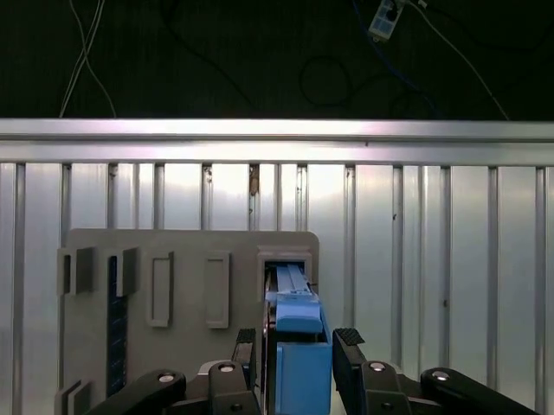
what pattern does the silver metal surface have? parallel straight grooves
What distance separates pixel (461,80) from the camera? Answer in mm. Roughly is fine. Around 1110 mm.
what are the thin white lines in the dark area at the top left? They look like thin cables.
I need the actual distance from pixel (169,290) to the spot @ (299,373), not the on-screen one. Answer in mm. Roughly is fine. Roughly 172 mm in a straight line.
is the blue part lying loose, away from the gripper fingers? No, it's right by the gripper fingers.
